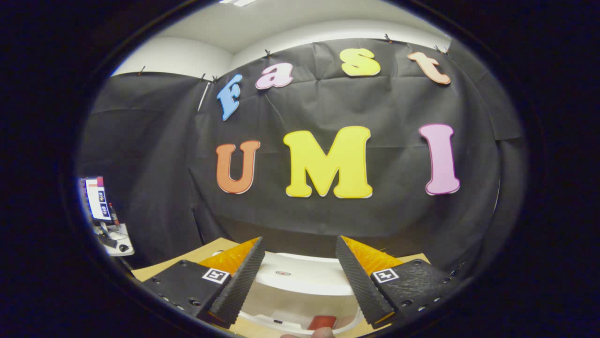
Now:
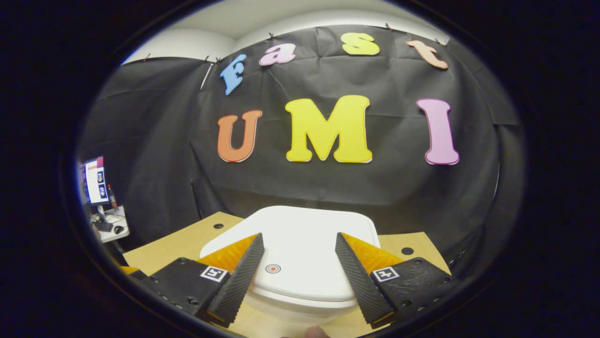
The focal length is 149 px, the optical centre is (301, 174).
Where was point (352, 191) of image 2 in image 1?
[352, 225]
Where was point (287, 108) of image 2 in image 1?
[285, 141]
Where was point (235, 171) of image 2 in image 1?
[235, 202]
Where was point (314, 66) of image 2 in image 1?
[312, 92]
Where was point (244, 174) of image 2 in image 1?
[245, 206]
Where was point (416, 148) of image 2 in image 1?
[416, 180]
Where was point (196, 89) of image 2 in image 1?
[193, 110]
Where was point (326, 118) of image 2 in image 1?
[325, 153]
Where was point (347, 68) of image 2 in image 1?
[346, 93]
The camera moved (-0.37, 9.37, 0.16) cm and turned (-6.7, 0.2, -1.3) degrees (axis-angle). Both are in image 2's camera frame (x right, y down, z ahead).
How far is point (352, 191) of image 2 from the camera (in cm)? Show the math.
Same point in image 1: (352, 225)
Lens distortion: too large to triangulate
Estimated depth ≈ 56.7 cm
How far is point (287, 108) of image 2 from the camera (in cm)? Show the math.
Same point in image 1: (285, 141)
Lens distortion: too large to triangulate
Estimated depth ≈ 61.3 cm
